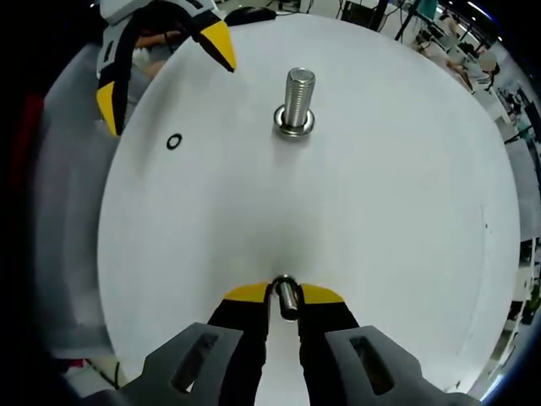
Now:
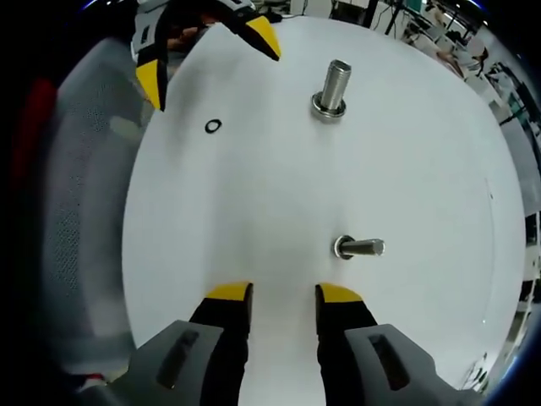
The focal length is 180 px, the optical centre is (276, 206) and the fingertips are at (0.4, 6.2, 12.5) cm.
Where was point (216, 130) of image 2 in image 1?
[176, 146]
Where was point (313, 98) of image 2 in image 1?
[276, 113]
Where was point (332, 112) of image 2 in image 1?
[297, 130]
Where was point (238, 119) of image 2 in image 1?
[202, 133]
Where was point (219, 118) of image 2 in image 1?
[180, 133]
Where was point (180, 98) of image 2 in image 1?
[154, 105]
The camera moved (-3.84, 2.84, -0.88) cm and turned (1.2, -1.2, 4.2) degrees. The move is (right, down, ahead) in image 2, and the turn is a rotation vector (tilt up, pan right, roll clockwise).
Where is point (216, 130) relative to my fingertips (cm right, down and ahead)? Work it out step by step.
In image 1: (176, 146)
Lens distortion: too large to triangulate
Depth by eye ≈ 16.5 cm
Right of the camera ≈ -6.2 cm
Down from the camera ≈ -7.8 cm
From the fingertips = (right, down, depth) - fingertips = (-6.2, -7.8, 16.5) - (0.4, 6.2, 12.5) = (-6.6, -14.0, 4.0) cm
Between the fingers? no
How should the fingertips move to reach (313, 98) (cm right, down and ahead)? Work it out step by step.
In image 1: (276, 113)
Lens distortion: too large to triangulate
Depth by eye ≈ 15.4 cm
Right of the camera ≈ 3.7 cm
Down from the camera ≈ -10.8 cm
From the fingertips = (right, down, depth) - fingertips = (3.7, -10.8, 15.4) - (0.4, 6.2, 12.5) = (3.3, -17.0, 2.9) cm
Between the fingers? no
